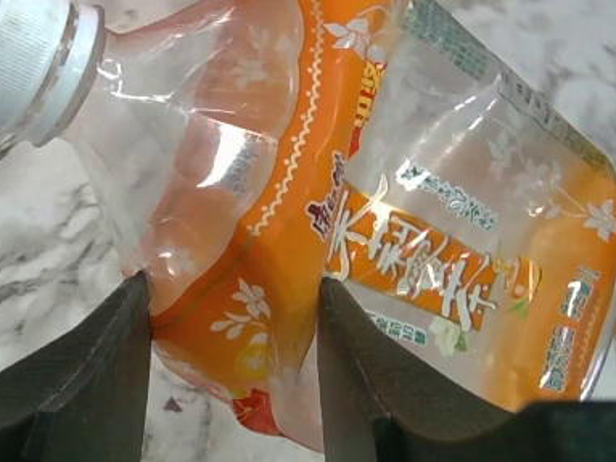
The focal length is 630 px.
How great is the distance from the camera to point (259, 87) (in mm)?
131

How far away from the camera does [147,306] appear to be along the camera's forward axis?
0.419ft

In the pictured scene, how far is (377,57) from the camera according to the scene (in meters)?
0.145

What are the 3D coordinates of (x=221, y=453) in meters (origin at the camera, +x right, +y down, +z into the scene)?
(-0.044, 0.112, 0.320)

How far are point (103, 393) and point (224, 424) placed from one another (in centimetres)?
25.7

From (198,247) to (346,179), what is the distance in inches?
1.54

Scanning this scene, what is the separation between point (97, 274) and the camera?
0.327 metres

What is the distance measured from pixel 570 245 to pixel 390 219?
6.9 cm

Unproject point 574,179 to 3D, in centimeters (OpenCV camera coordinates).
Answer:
(8.0, -1.6, 19.5)

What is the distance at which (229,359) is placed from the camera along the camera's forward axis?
13.5 centimetres

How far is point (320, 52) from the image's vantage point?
0.134 metres

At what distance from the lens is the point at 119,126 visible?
0.125 m

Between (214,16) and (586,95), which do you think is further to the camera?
(586,95)

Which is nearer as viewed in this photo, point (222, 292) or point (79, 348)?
point (79, 348)

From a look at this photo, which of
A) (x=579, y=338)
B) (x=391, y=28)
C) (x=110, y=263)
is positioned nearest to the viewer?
(x=391, y=28)

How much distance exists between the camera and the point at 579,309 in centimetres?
19.5

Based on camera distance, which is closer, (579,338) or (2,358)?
(579,338)

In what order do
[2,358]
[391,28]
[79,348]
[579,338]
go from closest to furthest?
[79,348], [391,28], [579,338], [2,358]

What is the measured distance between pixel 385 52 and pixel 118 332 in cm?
8.9

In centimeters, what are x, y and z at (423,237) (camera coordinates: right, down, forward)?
(3.0, 0.2, 16.7)

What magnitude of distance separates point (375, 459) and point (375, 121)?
0.124 m

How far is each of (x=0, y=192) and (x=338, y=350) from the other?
0.911 feet

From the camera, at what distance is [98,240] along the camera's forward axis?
333 millimetres
